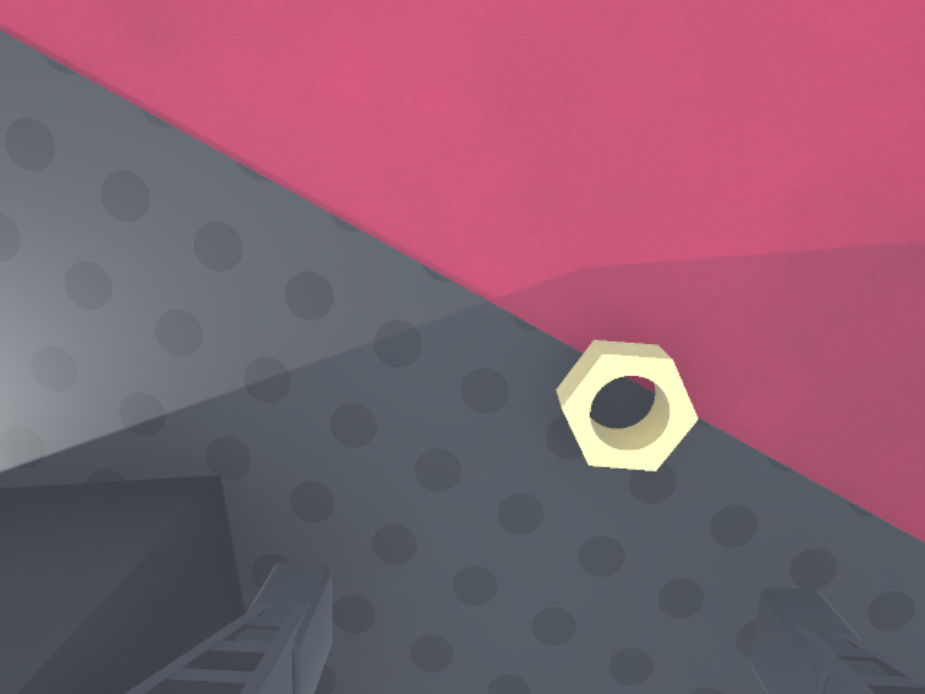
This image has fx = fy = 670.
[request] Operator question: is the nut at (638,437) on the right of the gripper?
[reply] yes
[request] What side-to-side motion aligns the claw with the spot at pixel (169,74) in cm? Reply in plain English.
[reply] 6.2 centimeters to the left to line up with the spot at pixel (169,74).
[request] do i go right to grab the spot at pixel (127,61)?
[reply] no
